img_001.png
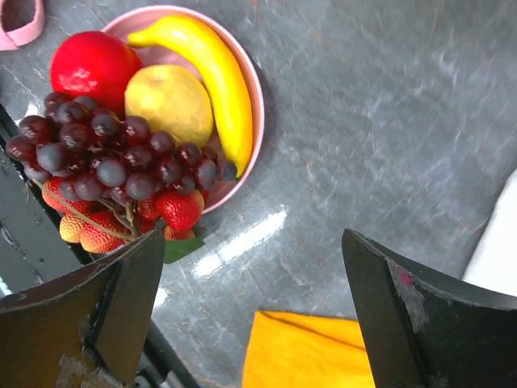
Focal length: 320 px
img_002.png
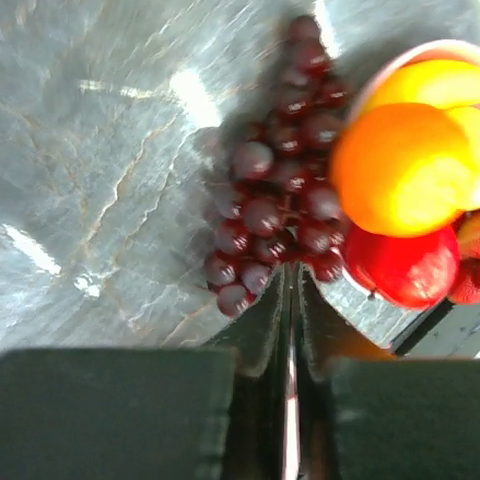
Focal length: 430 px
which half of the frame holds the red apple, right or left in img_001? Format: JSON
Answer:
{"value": "left"}
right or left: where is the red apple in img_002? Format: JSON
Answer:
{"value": "right"}
